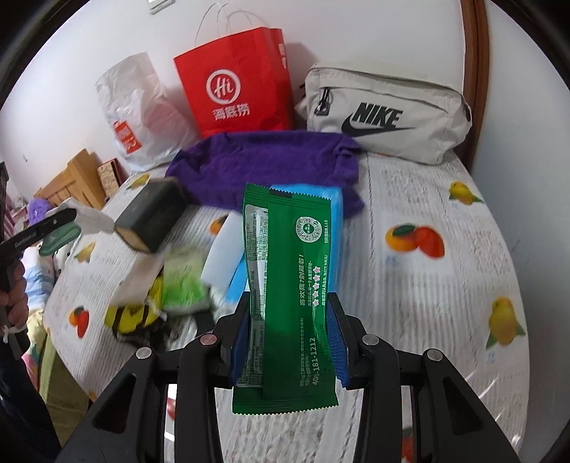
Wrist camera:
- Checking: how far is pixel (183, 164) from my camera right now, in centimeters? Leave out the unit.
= 40.4
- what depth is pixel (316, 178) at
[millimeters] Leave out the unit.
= 340
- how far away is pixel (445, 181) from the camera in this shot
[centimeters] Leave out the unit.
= 31.8
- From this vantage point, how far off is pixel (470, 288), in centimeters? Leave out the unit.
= 19.1
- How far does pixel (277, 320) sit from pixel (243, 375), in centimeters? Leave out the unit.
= 3.0
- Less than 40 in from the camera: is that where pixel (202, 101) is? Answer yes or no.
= Yes
